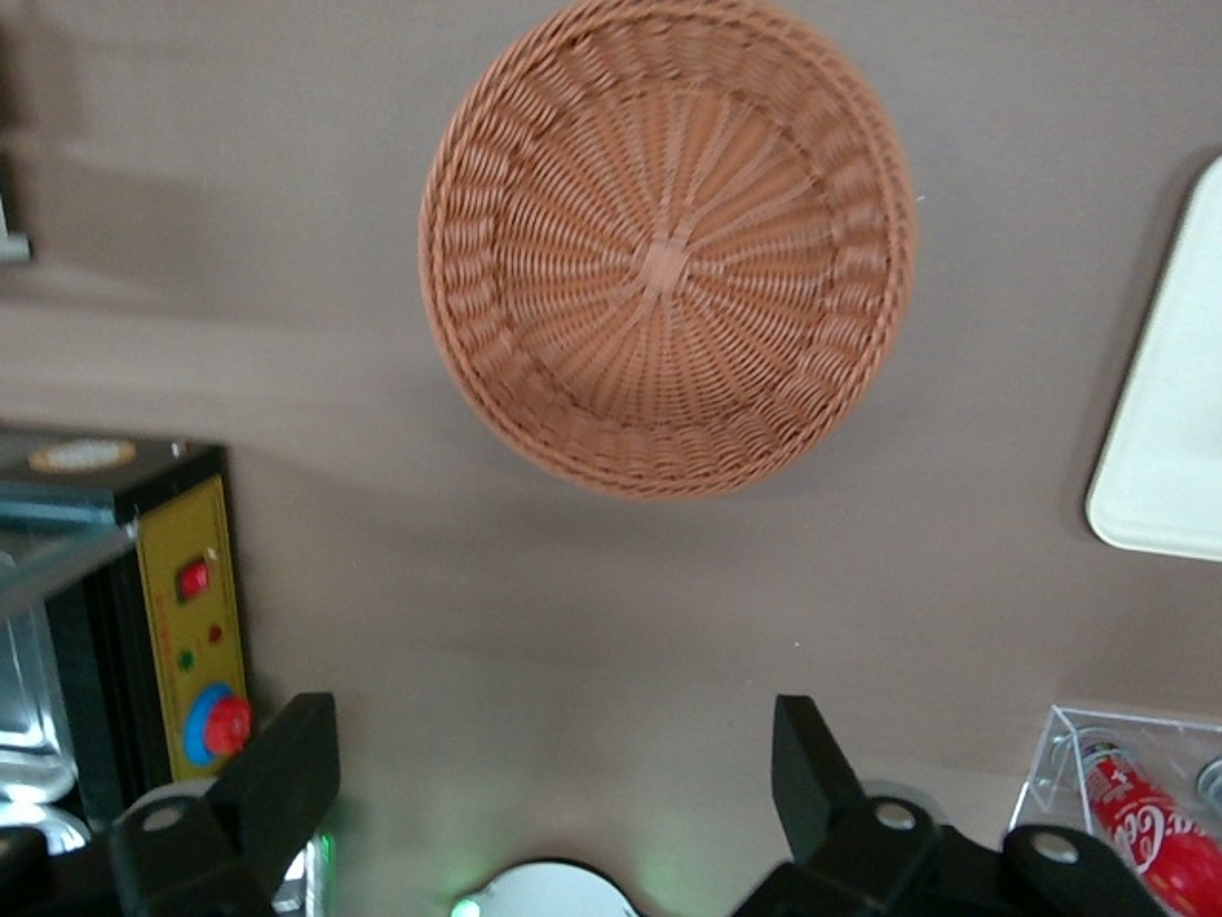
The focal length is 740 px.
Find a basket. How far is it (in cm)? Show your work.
Position in the image: (669, 234)
Endpoints: (421, 249), (913, 249)
Span in pixels = 913 - 421 = 492 px
True span ≈ 29.1 cm
Distance from the camera = focal length * true span / span in pixels = 740 * 29.1 / 492 = 43.8 cm
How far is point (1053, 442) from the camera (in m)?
0.509
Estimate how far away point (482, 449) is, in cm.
54.4
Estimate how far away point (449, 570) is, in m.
0.577
